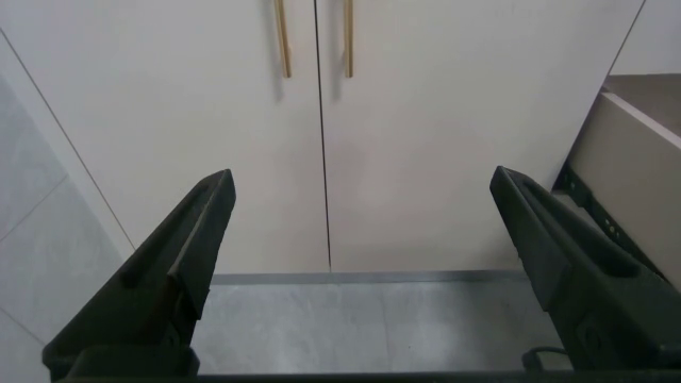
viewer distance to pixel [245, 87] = 48.4 cm
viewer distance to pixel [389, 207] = 64.1 cm
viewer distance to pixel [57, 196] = 55.8 cm
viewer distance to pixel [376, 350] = 74.1 cm
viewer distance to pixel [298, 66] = 46.5 cm
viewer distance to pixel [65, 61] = 45.5 cm
